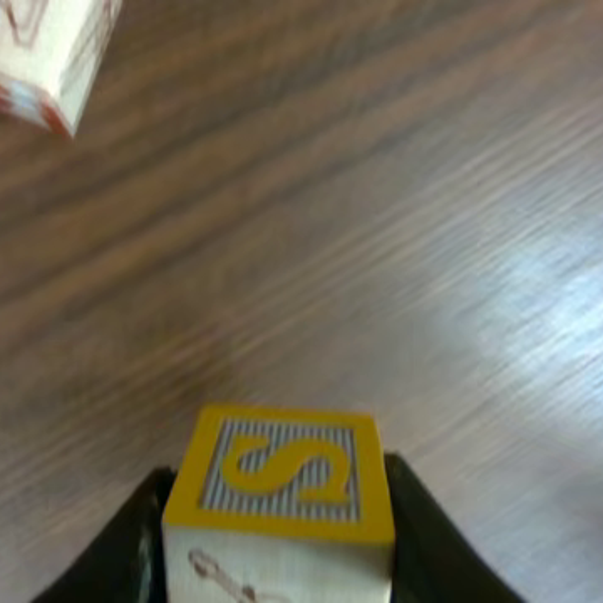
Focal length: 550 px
Estimate the left/right move needed to align the gripper with the wooden cube located at x=275, y=518.
Answer: 0.3 cm right.
